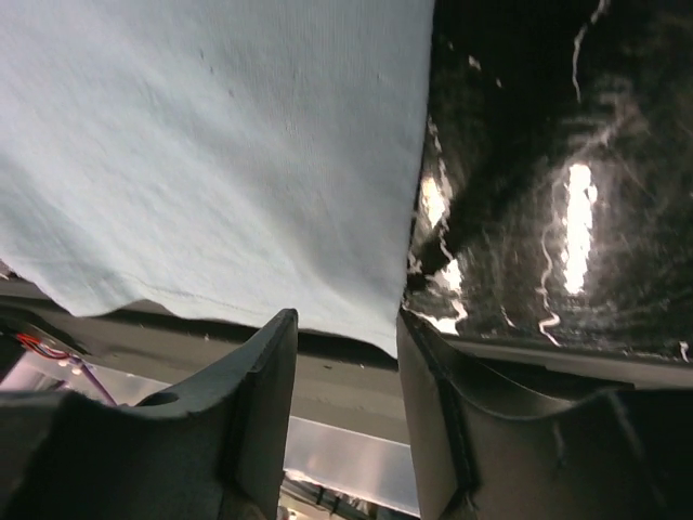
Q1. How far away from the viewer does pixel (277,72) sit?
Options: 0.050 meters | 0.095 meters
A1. 0.095 meters

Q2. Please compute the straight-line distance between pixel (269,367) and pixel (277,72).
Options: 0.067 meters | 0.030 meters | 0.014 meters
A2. 0.067 meters

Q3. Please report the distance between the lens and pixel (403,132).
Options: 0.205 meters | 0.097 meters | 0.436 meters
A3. 0.097 meters

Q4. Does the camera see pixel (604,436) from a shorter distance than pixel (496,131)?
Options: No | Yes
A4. Yes

